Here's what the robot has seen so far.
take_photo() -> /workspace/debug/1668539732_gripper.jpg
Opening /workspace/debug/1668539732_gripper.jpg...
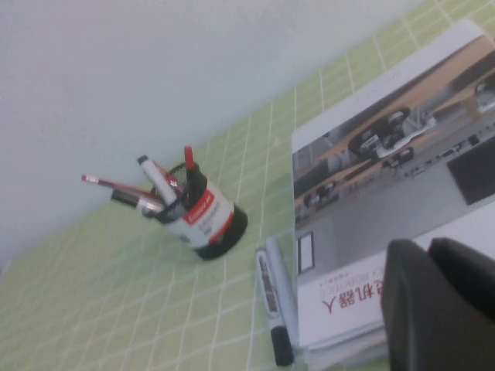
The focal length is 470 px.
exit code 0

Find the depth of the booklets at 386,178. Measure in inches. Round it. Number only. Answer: 15
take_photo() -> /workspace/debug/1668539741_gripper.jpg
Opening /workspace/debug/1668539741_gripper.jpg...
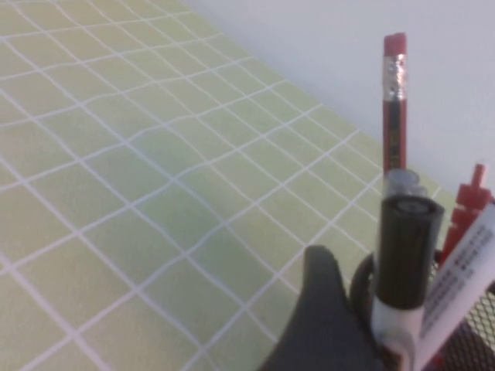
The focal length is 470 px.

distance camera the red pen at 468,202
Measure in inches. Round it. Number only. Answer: 8
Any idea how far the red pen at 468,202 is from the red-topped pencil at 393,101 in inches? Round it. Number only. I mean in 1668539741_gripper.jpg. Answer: 3
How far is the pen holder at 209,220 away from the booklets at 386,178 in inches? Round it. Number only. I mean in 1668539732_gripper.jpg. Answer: 9
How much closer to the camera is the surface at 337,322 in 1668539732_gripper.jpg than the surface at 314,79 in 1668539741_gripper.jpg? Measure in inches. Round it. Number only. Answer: 8
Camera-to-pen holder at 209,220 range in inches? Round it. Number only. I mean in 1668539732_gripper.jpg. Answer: 21
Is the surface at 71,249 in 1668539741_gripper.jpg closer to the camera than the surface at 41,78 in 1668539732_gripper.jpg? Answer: Yes
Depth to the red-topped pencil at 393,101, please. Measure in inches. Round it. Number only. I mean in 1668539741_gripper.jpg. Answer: 6
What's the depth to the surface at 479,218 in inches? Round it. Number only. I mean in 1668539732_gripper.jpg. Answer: 11
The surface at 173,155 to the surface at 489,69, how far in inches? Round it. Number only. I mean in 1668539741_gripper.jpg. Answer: 11
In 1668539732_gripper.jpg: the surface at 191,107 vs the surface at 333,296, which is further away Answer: surface at 191,107
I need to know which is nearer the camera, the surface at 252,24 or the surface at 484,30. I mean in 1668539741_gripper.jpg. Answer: surface at 484,30
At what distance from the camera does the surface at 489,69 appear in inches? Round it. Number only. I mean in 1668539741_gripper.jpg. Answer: 16
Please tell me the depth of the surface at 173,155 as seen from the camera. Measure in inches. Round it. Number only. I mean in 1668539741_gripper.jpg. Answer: 14
